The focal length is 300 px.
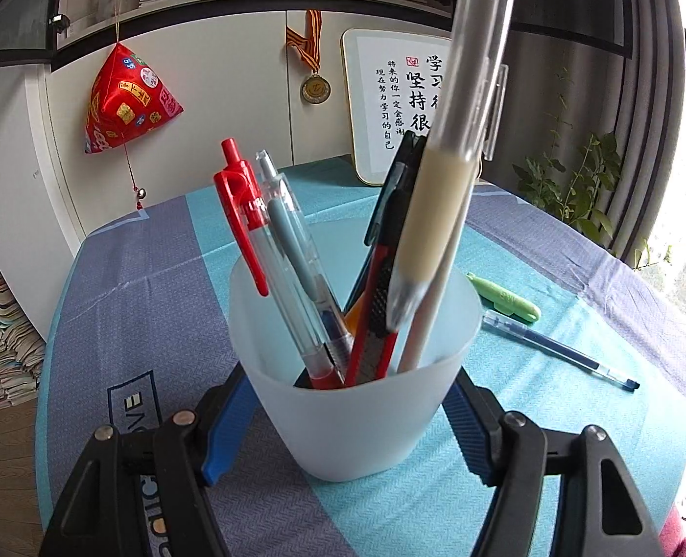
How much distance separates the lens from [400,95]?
348mm

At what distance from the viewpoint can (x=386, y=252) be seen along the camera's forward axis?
83 mm

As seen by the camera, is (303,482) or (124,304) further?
(124,304)

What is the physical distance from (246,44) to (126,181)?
364mm

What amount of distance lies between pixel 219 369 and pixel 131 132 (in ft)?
1.531

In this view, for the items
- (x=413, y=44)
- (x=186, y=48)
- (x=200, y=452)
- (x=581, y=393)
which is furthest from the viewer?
(x=186, y=48)

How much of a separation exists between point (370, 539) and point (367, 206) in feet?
1.001

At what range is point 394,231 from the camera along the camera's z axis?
82 mm

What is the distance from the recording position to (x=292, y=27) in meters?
0.457

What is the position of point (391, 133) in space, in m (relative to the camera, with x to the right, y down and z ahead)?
(0.062, -0.191, 0.360)

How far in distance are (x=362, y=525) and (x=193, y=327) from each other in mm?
165

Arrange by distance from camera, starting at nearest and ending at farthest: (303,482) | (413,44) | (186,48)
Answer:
(303,482) < (413,44) < (186,48)

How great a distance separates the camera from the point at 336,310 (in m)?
0.100

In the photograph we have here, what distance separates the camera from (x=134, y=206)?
0.511m

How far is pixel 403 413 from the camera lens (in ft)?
0.257

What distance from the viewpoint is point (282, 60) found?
49.7cm

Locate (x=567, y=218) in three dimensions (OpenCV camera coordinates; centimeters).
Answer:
(48.0, -13.1, 50.4)

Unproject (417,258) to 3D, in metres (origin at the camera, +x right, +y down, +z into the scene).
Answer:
(0.018, -0.005, 0.070)

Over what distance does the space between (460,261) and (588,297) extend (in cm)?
13.1

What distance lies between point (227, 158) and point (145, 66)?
51.1cm

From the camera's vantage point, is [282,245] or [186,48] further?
[186,48]

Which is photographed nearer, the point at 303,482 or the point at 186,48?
the point at 303,482

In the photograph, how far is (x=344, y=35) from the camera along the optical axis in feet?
1.028
